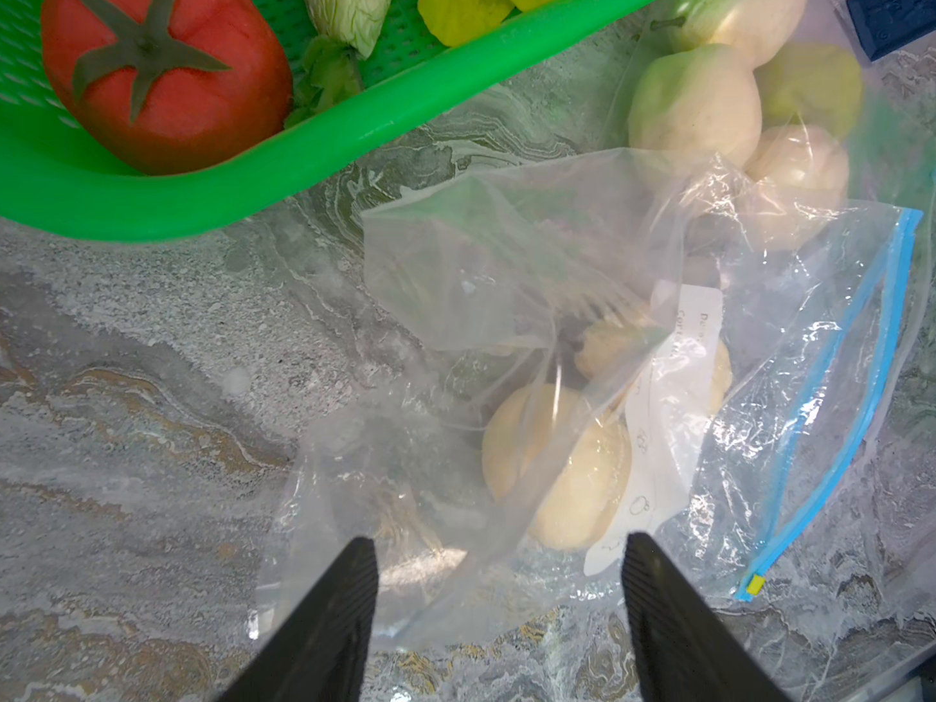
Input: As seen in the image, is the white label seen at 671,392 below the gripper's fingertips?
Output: No.
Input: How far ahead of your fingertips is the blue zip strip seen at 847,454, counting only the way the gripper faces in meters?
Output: 0.194 meters.
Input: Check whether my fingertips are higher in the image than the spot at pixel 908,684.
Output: Yes.
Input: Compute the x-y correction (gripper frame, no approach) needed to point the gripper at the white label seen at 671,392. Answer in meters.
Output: Right 0.079 meters, down 0.036 meters.
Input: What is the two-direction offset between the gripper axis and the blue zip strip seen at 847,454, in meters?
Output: Right 0.274 meters, down 0.162 meters.
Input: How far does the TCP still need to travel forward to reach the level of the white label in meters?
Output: 0.102 meters.
